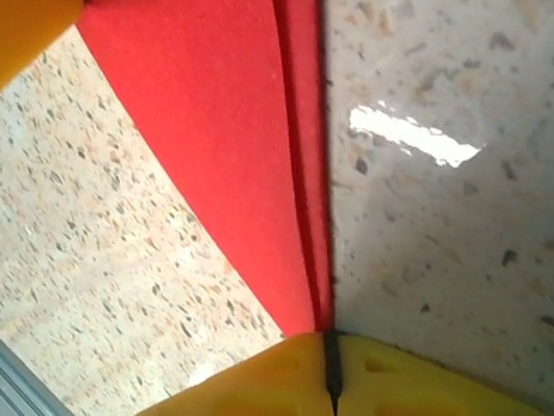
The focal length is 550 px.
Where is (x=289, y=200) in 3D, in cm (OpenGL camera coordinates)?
(0.2, 0.1, -8.4)

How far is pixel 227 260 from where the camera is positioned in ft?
0.344

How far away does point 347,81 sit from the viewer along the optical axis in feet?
0.225

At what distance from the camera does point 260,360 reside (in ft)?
0.269

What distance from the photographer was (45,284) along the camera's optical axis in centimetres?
19.2

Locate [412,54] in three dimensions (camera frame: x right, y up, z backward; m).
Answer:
(0.015, 0.017, -0.061)

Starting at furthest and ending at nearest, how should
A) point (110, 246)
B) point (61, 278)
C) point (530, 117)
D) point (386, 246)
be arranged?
1. point (61, 278)
2. point (110, 246)
3. point (386, 246)
4. point (530, 117)

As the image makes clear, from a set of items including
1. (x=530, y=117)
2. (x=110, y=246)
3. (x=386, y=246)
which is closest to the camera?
(x=530, y=117)

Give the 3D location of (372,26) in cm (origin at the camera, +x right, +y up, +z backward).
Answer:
(1.1, 2.1, -6.3)

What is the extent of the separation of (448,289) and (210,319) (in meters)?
0.063

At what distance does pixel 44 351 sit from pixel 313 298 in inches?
6.91

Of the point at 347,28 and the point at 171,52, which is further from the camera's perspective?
the point at 171,52

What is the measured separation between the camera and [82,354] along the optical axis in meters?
0.197

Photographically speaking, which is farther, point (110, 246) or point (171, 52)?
point (110, 246)

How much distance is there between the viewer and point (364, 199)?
0.076 m

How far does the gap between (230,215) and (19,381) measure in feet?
0.783

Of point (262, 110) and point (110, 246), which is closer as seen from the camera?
point (262, 110)

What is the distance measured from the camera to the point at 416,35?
5.9cm

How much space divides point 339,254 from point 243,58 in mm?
32

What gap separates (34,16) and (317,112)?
50mm

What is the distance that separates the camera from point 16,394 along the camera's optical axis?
1.003 feet

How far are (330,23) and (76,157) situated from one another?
0.086 metres

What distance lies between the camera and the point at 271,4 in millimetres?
69
